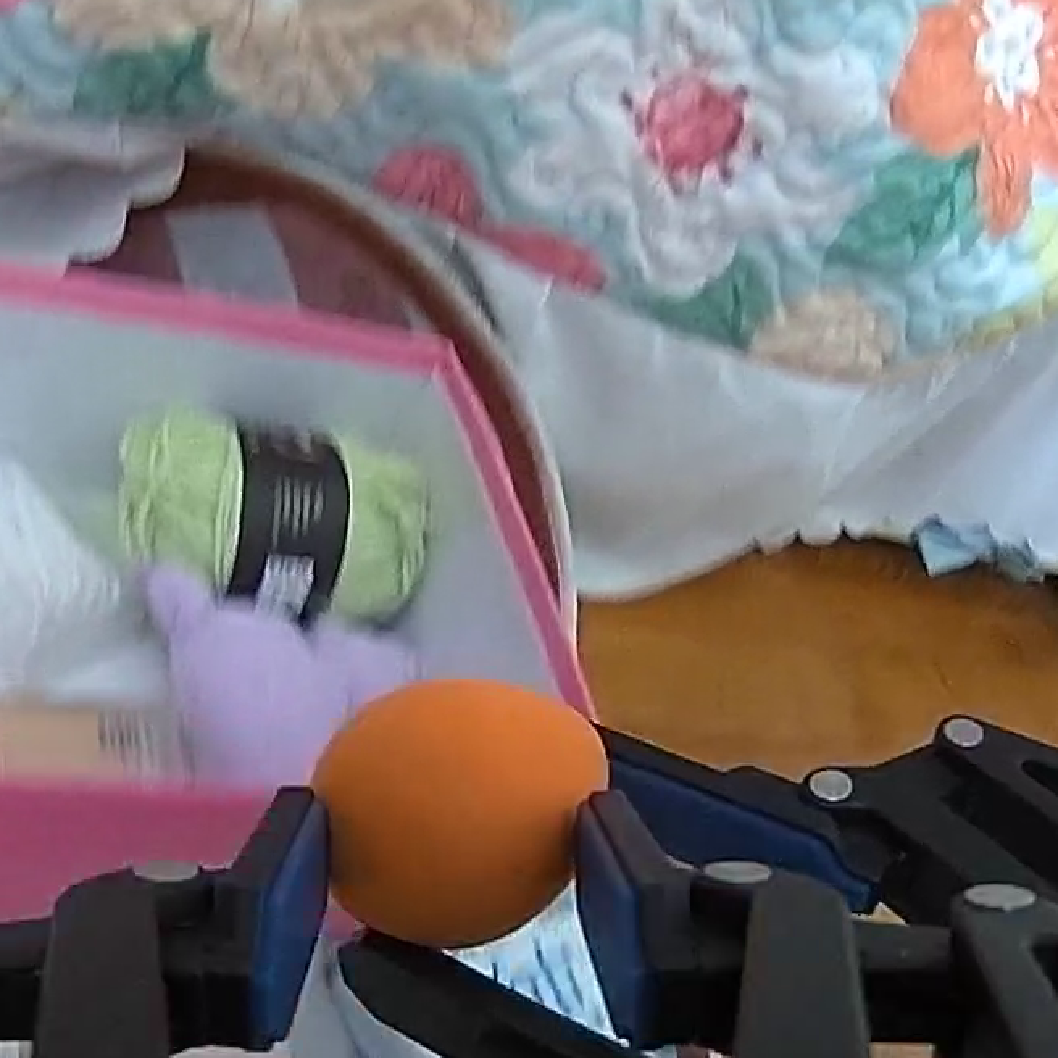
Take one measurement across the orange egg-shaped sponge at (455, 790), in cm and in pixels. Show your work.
Physical size ≈ 3.5 cm
Edge pixels: (396, 937), (499, 685)
Apparent size = sqrt((499 - 396)^2 + (937 - 685)^2) = 272 px
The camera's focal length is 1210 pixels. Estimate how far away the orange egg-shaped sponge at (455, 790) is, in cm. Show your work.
Depth = focal length * physical size / apparent size = 1210 * 3.5 / 272 = 15.6 cm
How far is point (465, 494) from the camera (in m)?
0.455
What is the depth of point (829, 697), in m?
0.643
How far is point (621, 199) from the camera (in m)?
0.451
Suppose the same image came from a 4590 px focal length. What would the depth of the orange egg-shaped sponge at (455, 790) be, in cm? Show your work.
Depth = focal length * physical size / apparent size = 4590 * 3.5 / 272 = 59.1 cm
